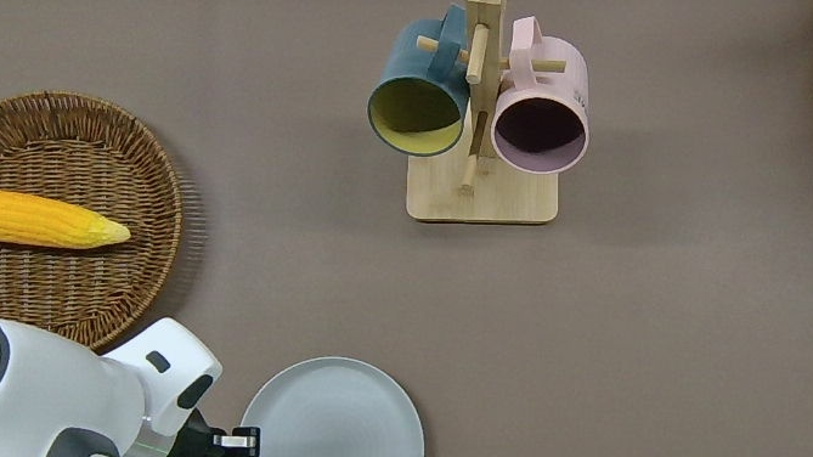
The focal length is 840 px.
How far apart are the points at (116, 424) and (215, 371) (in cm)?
8.7
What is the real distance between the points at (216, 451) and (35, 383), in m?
0.226
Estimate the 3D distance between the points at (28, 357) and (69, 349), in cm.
4.0
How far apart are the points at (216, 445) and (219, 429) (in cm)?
1.4
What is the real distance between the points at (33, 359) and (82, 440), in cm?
5.9
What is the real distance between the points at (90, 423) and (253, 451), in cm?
19.4
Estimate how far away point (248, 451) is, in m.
0.734
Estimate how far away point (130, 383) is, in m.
0.604
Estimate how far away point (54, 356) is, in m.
0.528
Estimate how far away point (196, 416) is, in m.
0.693
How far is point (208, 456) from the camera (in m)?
0.733
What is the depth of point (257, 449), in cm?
73.6
